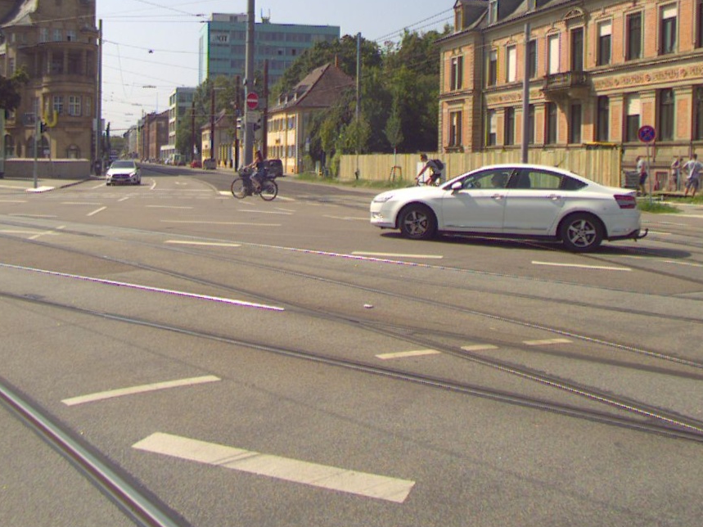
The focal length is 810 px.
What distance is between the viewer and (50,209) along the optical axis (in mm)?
20404

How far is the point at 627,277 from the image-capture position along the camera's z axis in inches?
437

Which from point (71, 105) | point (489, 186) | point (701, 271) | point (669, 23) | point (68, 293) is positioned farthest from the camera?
point (71, 105)

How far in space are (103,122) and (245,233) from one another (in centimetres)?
5617

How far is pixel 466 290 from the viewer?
31.1ft

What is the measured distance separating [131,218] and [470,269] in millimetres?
9654

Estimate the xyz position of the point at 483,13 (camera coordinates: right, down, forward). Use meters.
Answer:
(9.97, -18.40, 62.75)

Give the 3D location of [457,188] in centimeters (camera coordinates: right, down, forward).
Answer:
(187, -132, 1515)

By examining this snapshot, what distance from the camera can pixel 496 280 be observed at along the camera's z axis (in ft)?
33.9

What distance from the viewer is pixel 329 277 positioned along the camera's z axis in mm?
10364

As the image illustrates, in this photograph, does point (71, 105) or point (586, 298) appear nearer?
point (586, 298)

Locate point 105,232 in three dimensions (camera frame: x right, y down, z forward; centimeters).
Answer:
(-466, -52, 1495)

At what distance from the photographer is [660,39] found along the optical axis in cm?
4365

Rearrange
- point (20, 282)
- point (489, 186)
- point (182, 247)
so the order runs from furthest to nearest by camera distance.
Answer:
point (489, 186), point (182, 247), point (20, 282)

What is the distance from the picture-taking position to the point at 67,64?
2903 inches

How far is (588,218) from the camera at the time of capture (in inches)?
574

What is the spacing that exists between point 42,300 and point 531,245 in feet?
30.4

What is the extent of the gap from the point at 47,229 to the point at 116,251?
4037mm

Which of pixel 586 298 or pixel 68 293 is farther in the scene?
pixel 586 298

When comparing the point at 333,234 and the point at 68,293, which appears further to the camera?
the point at 333,234

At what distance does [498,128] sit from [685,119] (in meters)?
18.9

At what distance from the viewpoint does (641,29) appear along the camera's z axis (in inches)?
1795

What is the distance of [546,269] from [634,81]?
3744 cm
